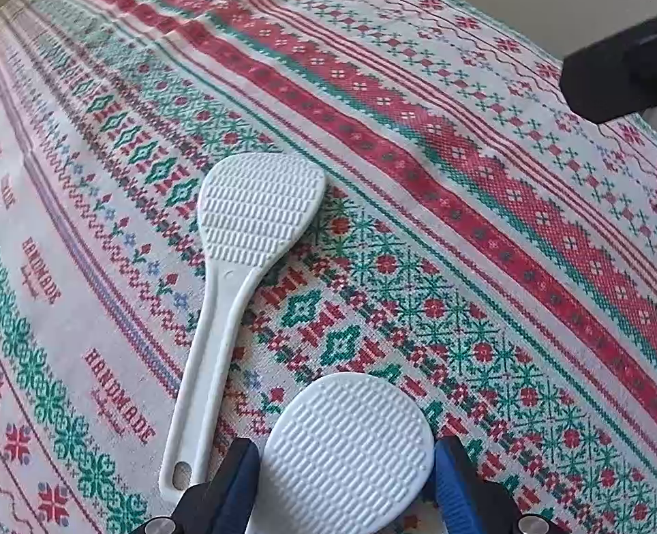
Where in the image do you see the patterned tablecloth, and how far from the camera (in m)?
[482, 215], 0.157 m

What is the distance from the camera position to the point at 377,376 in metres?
0.129

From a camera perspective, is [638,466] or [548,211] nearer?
[638,466]

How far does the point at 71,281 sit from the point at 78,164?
0.211 ft

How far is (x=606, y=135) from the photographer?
0.179m

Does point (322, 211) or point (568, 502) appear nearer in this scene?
point (568, 502)

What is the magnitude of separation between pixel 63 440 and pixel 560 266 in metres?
0.199

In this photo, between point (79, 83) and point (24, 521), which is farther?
point (79, 83)

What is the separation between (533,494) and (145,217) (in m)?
0.177

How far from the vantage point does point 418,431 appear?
11.6 cm

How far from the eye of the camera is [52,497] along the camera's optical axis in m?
0.111

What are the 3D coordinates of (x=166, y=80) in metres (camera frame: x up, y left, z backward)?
(0.104, 0.087, -0.200)

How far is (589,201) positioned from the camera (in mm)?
160

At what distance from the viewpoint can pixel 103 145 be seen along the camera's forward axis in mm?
182

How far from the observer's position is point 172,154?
17.4cm

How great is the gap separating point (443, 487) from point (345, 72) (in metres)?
0.186

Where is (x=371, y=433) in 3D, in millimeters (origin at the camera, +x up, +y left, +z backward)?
(-49, -12, -116)

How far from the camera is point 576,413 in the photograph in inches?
4.76
